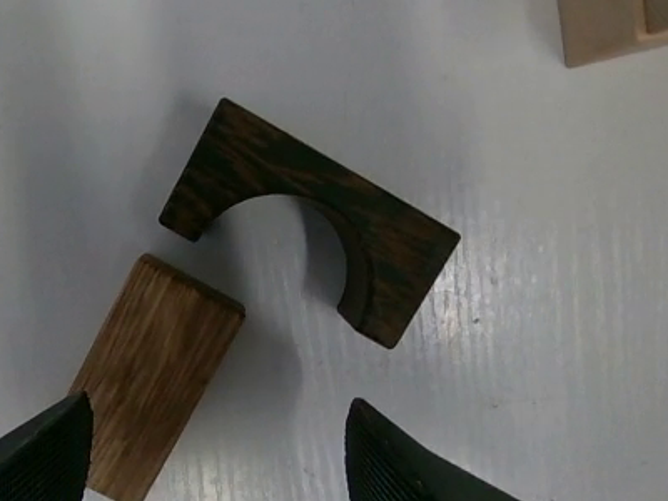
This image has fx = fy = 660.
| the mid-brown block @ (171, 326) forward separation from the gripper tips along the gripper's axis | 2.1 centimeters |
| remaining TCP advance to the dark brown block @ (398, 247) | 2.3 centimeters |
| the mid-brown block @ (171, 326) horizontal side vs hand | left |
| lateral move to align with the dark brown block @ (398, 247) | 3.9 centimeters right |
